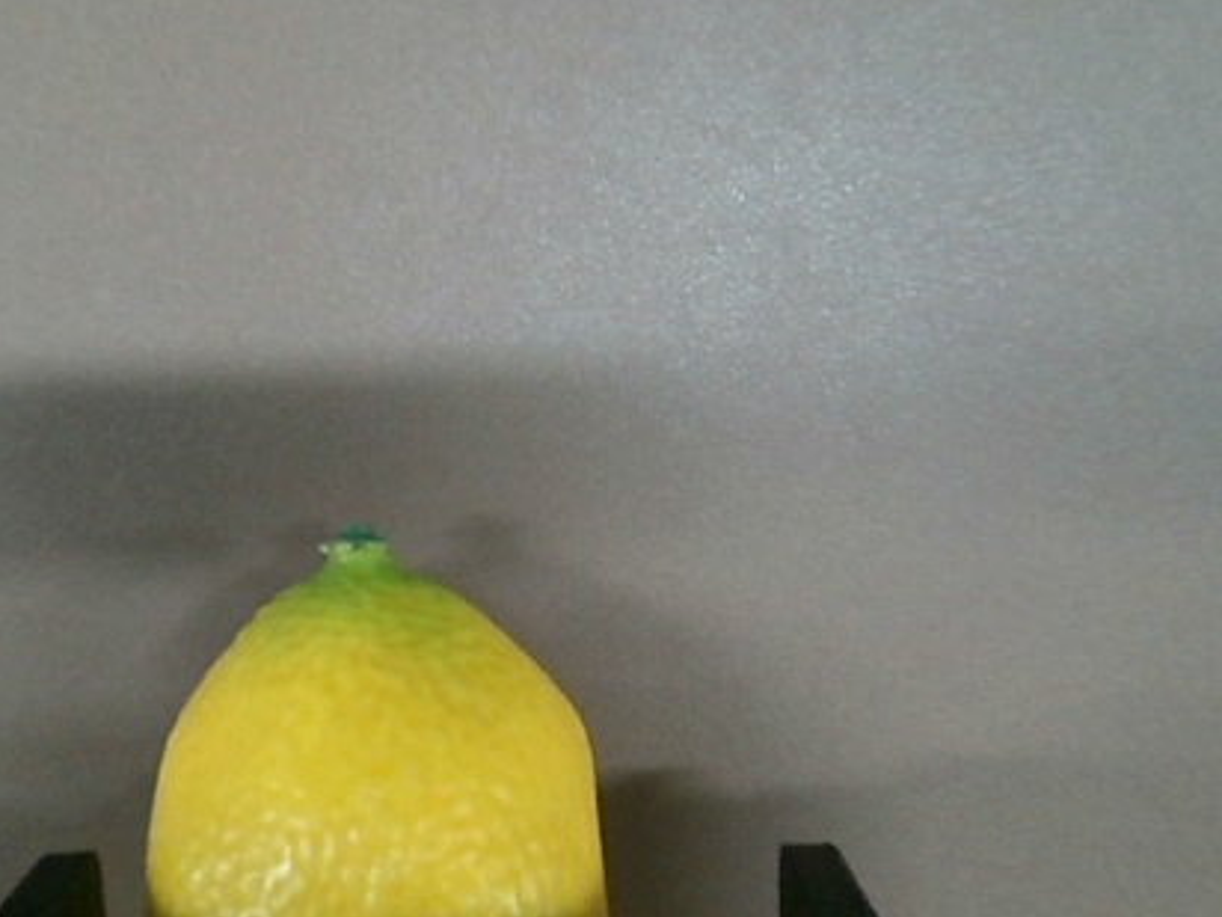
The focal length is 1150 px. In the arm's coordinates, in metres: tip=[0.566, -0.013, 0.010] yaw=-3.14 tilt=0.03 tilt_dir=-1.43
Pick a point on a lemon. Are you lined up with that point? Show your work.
Lemon: at (381, 876)
Where the gripper would land: (444, 864)
Error right in the picture ~ -0.005 m
Error up in the picture ~ 0.016 m
Picture right, in the arm's axes = (cos(yaw), sin(yaw)) = (cos(-3.14), sin(-3.14)) = (-1.000, -0.002)
Picture up, in the arm's axes = (-sin(yaw), cos(yaw)) = (0.002, -1.000)
Move = error right * picture right + error up * picture up = -0.005 * (-1.000, -0.002) + 0.016 * (0.002, -1.000) = (0.005, -0.016) m
Goal = tip + move = (0.566, -0.013) + (0.005, -0.016) = (0.571, -0.029) m
Length of the move = sqrt(0.005**2 + (-0.016)**2) = 0.017 m
Lined up (within 0.02 m)? 0.017 < 0.02, so yes
